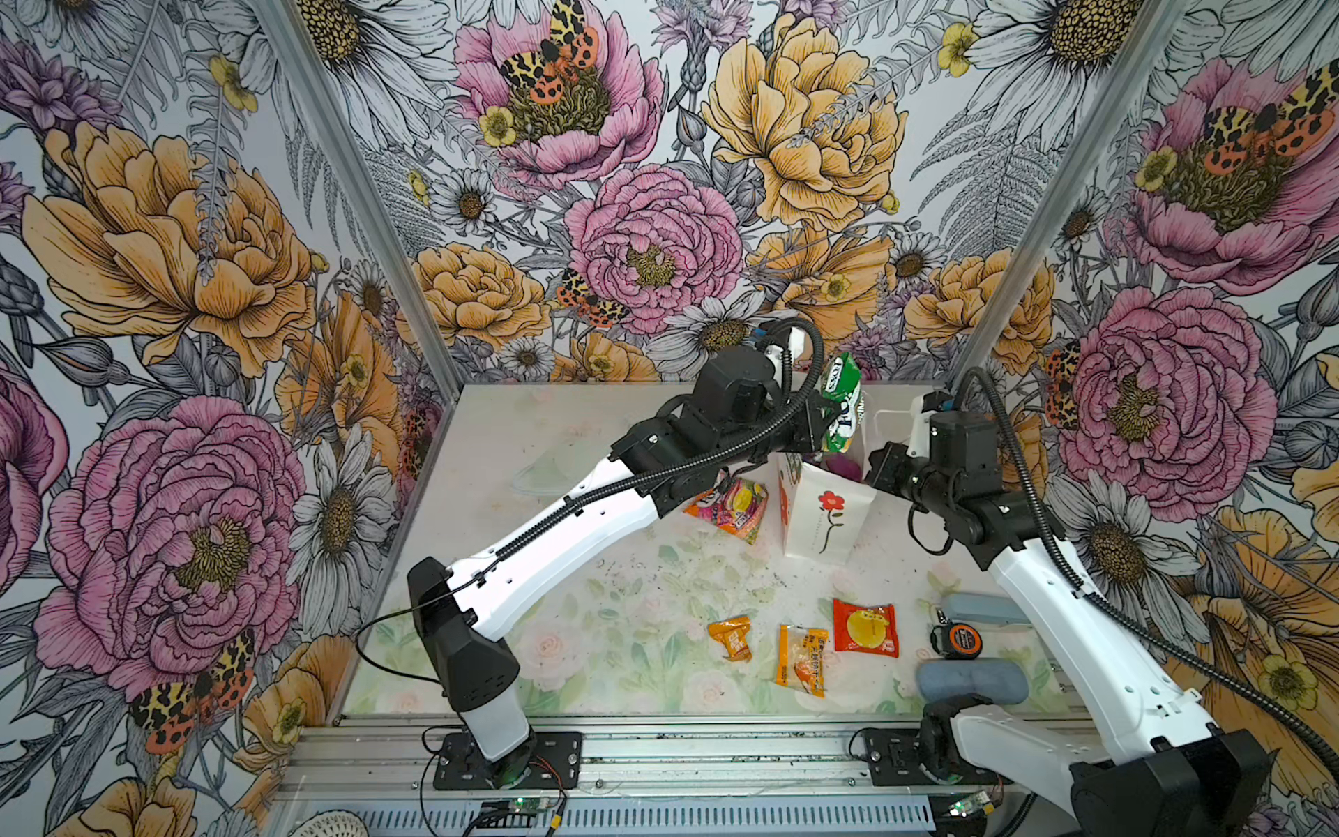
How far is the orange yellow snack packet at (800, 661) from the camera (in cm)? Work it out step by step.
Edges: (774, 660), (826, 662)
Physical span ≈ 7.9 cm
Span in the image = √((826 - 774)² + (662 - 660)²) = 52 px
Focal length ≈ 530 px
Depth = focal length · physical span / span in the image = 530 · 7.9 / 52 = 80.5 cm
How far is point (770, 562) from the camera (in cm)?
95.4
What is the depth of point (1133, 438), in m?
0.800
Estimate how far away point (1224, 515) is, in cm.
67.2
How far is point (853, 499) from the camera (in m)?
0.766
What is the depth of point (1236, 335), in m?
0.657
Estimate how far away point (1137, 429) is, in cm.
79.4
